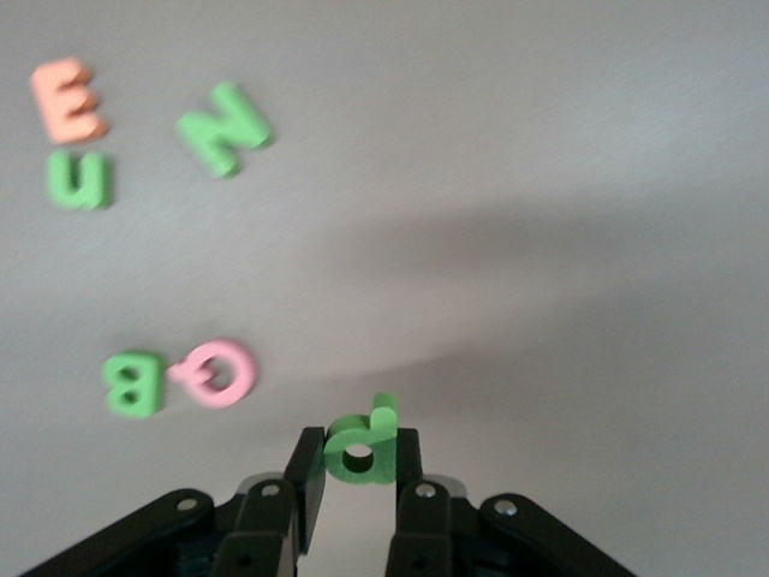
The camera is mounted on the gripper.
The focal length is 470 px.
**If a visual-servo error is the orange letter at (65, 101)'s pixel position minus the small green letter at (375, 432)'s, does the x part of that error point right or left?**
Left

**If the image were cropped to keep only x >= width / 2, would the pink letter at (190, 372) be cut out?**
Yes

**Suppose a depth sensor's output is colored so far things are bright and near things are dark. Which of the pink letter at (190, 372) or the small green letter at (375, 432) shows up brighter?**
The pink letter

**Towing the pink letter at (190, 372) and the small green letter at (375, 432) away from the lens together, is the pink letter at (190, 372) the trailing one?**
No

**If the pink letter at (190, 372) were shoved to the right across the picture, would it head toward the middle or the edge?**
The middle

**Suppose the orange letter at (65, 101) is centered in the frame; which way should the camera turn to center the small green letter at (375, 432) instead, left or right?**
Right

